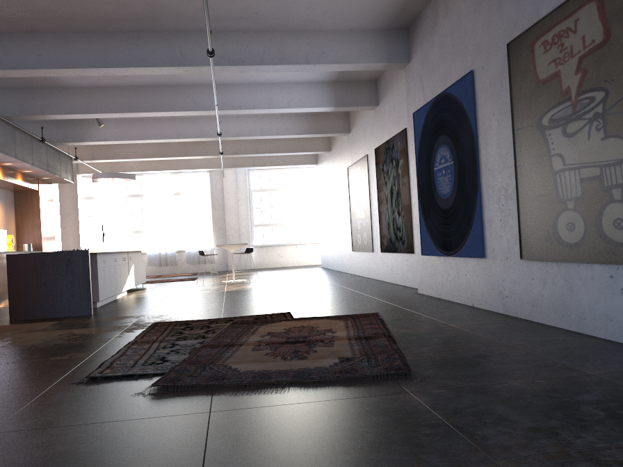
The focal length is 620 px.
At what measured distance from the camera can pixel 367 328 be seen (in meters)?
5.82

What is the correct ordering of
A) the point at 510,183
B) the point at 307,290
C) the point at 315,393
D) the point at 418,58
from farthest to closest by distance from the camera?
the point at 307,290
the point at 418,58
the point at 510,183
the point at 315,393

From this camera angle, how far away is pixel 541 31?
535 cm

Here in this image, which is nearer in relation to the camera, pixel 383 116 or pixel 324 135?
pixel 383 116

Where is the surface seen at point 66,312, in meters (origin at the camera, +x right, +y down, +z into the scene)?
(-3.57, 1.15, 9.03)

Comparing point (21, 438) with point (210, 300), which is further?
point (210, 300)

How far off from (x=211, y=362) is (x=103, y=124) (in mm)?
10209

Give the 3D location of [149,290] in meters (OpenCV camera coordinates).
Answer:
(-3.71, 1.29, 14.14)

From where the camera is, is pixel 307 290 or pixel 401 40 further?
pixel 307 290

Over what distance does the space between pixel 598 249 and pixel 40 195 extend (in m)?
12.9

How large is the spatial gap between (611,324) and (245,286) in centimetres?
948

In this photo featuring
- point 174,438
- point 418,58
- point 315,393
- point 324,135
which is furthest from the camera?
point 324,135

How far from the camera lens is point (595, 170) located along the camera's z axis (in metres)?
4.67

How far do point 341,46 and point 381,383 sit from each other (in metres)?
6.51

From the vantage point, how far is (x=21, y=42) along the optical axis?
8.48 meters

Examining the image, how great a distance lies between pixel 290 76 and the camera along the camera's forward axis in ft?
37.6

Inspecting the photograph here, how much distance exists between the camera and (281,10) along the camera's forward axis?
8.16 metres

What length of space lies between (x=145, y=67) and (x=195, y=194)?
14.3 m

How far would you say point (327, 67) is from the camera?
361 inches

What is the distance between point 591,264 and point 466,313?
200cm

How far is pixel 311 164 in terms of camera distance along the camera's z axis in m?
20.6

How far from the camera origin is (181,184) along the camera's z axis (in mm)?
22894

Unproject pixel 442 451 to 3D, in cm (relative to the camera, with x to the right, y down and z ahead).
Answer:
(53, 88, 248)
